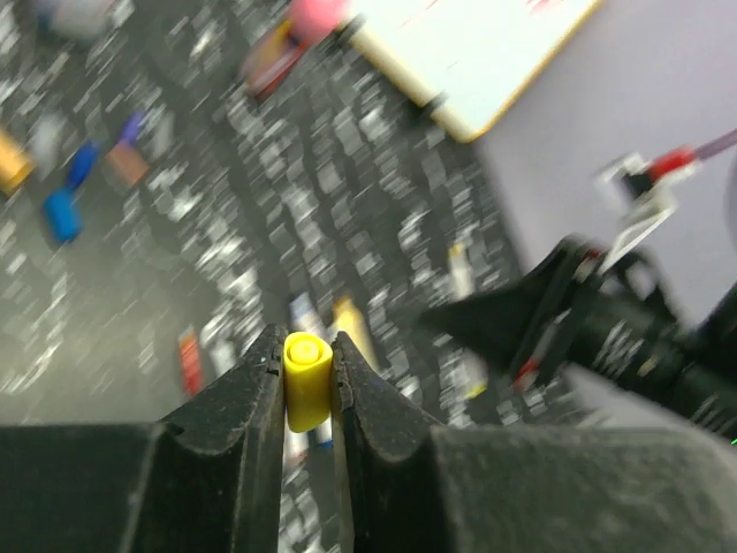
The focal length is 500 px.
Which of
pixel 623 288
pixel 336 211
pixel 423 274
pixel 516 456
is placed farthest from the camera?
pixel 423 274

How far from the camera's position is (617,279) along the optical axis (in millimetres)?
326

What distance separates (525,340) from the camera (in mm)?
333

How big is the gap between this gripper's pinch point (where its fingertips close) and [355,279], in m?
0.372

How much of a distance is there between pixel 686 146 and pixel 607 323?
0.465m

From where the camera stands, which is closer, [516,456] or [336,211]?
[516,456]

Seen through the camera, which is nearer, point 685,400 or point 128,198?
point 685,400

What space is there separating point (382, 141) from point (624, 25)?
357mm

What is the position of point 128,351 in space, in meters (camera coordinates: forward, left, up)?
(0.342, 0.173, -0.054)

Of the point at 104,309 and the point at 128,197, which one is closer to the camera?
the point at 104,309

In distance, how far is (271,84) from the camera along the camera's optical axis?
0.496 m

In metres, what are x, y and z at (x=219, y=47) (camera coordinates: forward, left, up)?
(0.491, 0.151, 0.232)

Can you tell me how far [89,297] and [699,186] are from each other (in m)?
0.694

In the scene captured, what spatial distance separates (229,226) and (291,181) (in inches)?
3.79

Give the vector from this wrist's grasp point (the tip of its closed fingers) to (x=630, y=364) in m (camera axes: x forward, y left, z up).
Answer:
(0.162, -0.173, -0.033)

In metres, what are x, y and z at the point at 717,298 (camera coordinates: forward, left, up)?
(0.657, -0.428, -0.028)

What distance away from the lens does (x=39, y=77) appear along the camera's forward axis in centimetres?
35.7

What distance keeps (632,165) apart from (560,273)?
0.075m

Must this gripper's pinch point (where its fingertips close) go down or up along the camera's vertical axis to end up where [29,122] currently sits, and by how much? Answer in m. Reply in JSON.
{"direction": "up", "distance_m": 0.133}

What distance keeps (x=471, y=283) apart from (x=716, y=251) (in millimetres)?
295

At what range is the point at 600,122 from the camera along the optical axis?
71.8 centimetres

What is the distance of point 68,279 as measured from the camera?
32.9 cm

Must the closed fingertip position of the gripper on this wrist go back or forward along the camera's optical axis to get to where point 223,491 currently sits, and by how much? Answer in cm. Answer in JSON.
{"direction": "back", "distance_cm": 10.1}

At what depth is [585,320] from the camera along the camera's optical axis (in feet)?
1.031

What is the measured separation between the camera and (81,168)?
0.348 metres

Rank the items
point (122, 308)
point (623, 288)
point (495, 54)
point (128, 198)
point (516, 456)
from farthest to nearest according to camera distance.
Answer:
point (495, 54)
point (128, 198)
point (122, 308)
point (623, 288)
point (516, 456)

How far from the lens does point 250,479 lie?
62 millimetres
